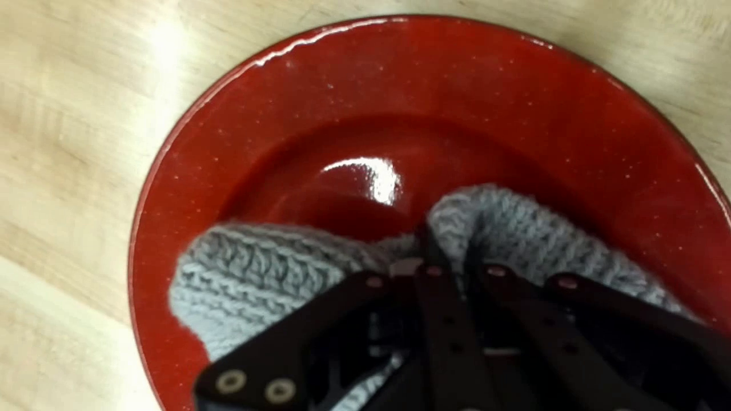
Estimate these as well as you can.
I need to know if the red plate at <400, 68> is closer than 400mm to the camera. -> Yes.
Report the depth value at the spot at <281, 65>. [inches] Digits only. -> 6.6
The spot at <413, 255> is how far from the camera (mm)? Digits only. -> 167
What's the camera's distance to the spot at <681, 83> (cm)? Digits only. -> 15.2
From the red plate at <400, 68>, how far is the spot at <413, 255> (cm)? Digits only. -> 7.3
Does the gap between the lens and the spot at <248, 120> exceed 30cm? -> No.
